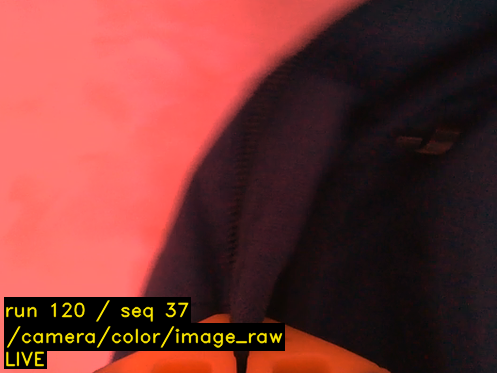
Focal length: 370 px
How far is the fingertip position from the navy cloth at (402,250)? 82mm
